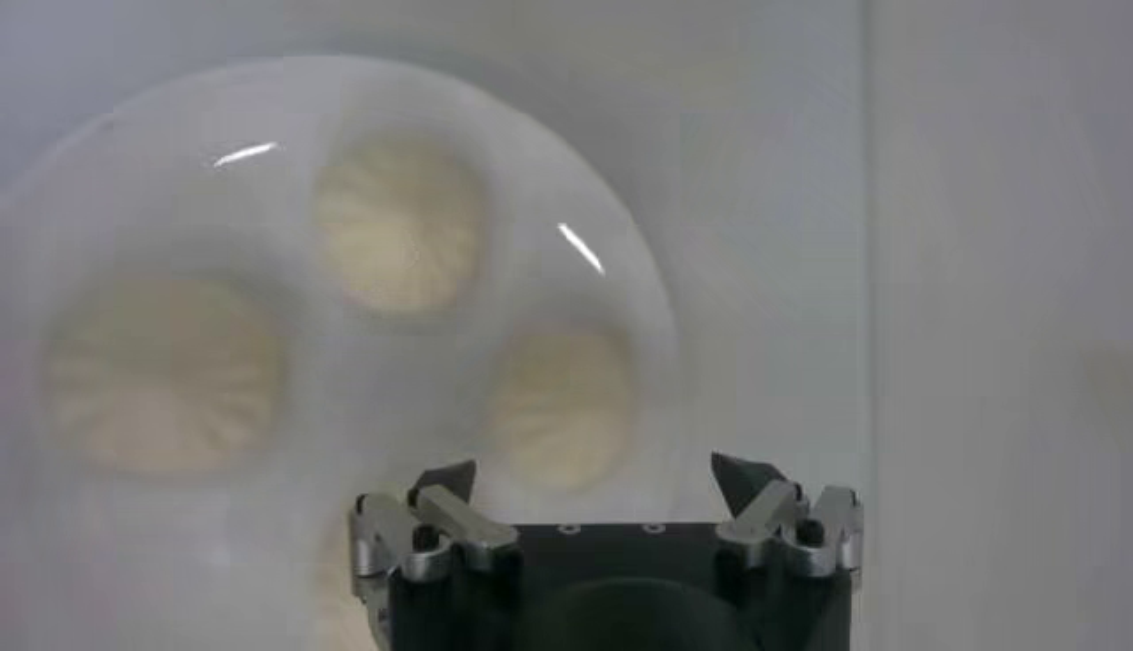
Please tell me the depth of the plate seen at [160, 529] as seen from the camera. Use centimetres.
23.9cm
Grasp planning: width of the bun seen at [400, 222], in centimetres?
7.9cm
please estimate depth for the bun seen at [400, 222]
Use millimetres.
283mm
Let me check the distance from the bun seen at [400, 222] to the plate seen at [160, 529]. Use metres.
0.167m
